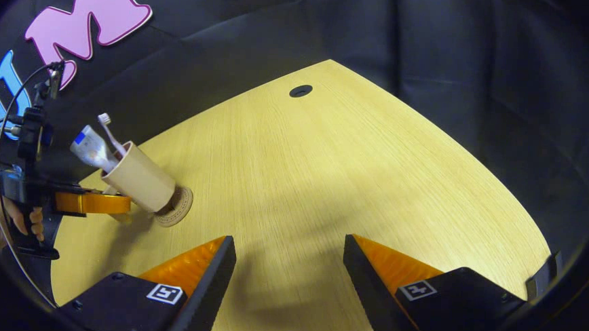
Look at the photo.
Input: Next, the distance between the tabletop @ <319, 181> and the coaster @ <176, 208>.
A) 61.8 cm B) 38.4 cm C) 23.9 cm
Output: C)
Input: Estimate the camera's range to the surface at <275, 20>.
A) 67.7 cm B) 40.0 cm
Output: B)
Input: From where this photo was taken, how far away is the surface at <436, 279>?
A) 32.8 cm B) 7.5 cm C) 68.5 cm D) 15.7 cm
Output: B)
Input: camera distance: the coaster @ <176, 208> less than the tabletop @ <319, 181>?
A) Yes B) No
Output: B)
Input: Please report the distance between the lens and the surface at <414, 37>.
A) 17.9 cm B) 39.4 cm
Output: B)
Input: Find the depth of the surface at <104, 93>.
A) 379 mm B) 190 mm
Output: A)
